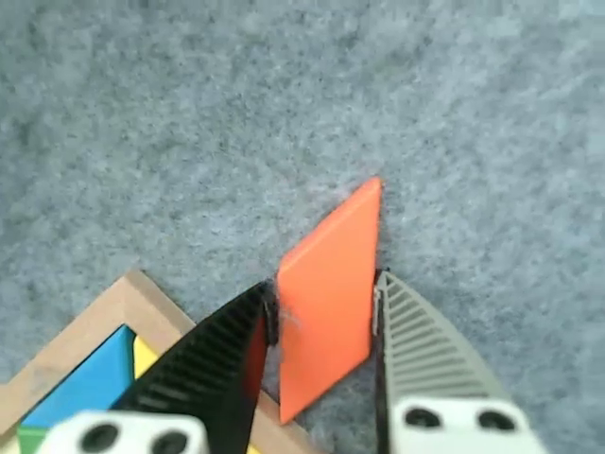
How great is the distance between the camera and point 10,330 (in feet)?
0.427

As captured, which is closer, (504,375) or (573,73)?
(573,73)

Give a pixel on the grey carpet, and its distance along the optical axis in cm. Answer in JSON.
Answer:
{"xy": [473, 113], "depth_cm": 10.9}

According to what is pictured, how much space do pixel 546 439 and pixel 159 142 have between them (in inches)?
5.71

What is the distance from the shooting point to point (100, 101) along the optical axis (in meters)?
0.112

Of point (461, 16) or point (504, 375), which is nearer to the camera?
point (461, 16)

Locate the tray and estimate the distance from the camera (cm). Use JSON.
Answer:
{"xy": [121, 296], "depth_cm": 11.7}

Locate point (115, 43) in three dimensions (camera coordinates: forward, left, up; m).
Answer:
(0.108, 0.047, 0.046)

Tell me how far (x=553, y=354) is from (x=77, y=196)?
0.469ft

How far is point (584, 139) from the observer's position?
0.109 meters

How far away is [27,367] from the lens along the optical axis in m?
0.123

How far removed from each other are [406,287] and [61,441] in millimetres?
83

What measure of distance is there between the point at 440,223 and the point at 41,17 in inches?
4.58

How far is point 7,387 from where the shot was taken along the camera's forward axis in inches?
4.91

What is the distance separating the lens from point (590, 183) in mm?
112

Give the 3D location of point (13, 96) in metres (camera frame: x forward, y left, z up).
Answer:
(0.113, 0.076, 0.035)

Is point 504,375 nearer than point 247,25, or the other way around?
point 247,25

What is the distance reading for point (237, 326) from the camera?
0.352 ft

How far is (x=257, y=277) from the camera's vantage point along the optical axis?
12.3cm
